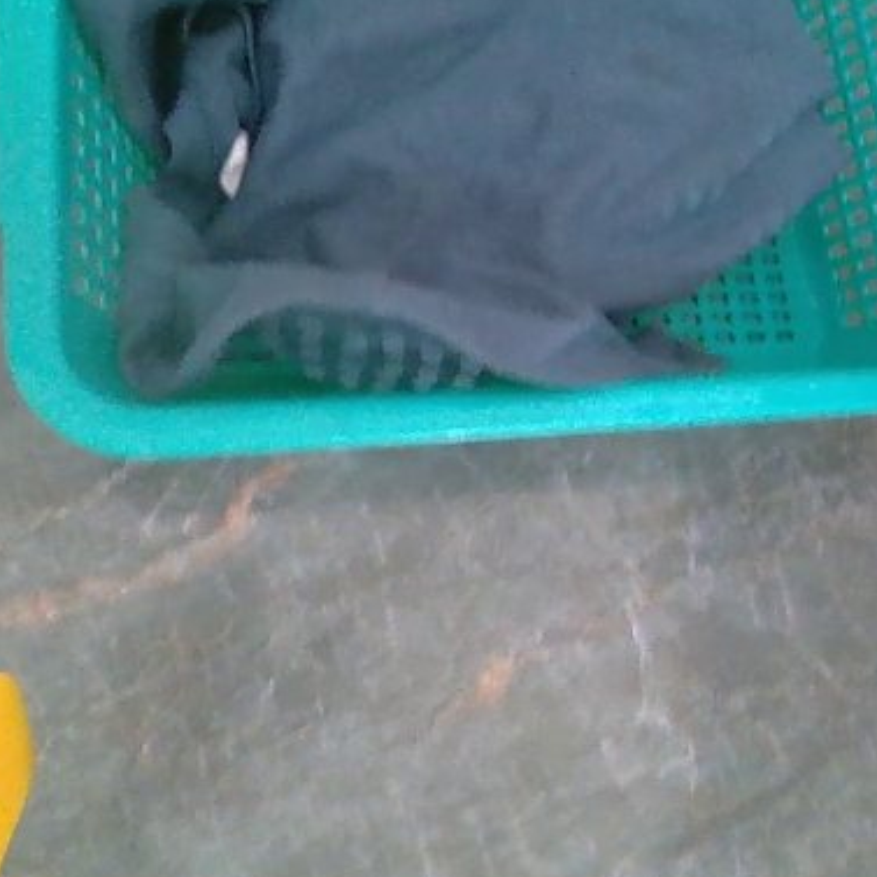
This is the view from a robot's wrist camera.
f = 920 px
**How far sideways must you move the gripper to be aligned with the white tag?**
3.4 in to the left

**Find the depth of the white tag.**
12.6 in

